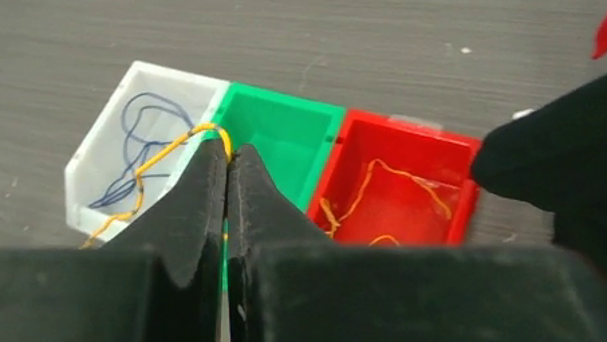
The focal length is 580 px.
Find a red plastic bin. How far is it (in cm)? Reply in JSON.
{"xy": [383, 145], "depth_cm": 53.3}
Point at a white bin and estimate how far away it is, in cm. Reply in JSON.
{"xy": [95, 168], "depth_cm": 59.3}
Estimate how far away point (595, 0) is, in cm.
61.9
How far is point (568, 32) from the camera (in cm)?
60.4
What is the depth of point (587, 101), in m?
0.279
